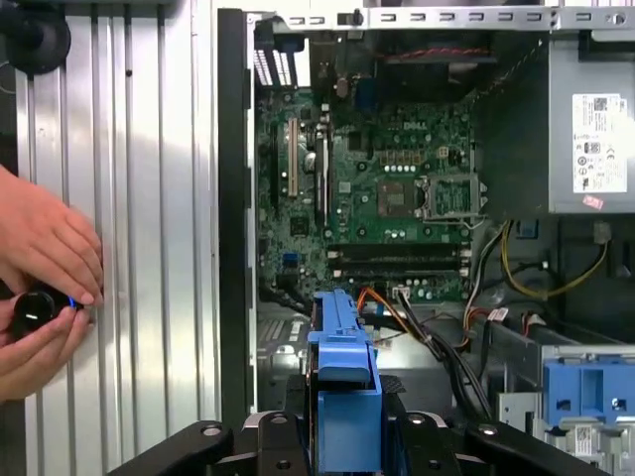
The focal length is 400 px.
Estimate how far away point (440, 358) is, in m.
0.39
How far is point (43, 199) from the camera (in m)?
0.45
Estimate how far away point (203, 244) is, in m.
0.47
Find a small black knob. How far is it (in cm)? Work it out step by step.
Location: (35, 308)
Endpoints: (30, 288), (47, 322)
Size in the image = √((47 - 30)² + (322 - 288)²) = 38 px
Physical size ≈ 4.2 cm
Distance from the camera = focal length · physical size / size in the image = 400 · 4.2 / 38 = 44.2 cm
